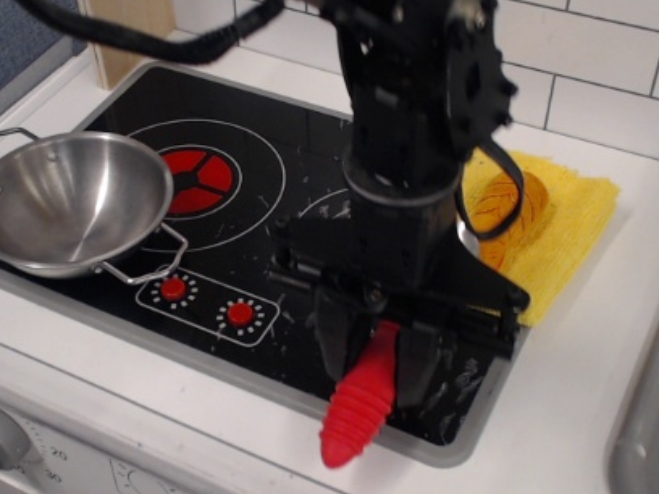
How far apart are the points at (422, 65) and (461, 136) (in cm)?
2.7
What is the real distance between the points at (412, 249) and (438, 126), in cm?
5.0
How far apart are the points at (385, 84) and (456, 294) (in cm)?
8.5
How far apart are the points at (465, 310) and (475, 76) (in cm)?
10.2
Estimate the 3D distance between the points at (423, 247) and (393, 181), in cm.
3.0
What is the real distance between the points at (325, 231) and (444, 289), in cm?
5.3
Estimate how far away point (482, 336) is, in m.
0.36
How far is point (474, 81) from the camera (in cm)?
30.5
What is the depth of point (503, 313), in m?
0.36
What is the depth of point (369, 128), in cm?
31.9
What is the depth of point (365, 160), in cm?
32.9
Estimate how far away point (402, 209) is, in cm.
32.3
